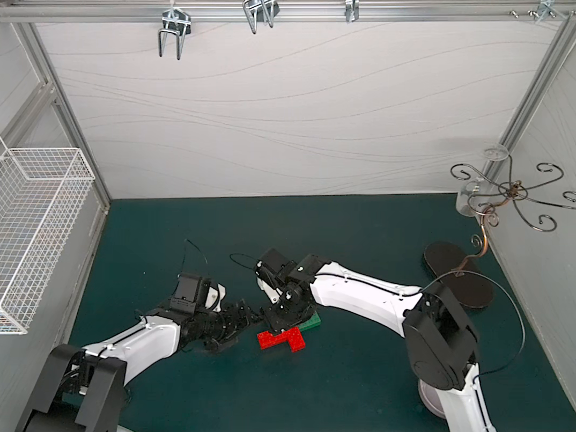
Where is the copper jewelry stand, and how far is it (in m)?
(464, 276), 1.040 m
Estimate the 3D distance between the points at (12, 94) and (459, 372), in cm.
99.6
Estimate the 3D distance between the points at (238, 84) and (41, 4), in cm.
43.4
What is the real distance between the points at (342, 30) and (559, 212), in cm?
59.2
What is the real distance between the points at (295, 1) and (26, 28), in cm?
57.8
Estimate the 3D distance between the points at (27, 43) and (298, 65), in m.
0.60
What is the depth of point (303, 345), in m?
0.90
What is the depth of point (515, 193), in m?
0.81
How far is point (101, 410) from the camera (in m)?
0.44
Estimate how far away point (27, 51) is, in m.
0.87
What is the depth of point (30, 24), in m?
0.85
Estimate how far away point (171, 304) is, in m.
0.74
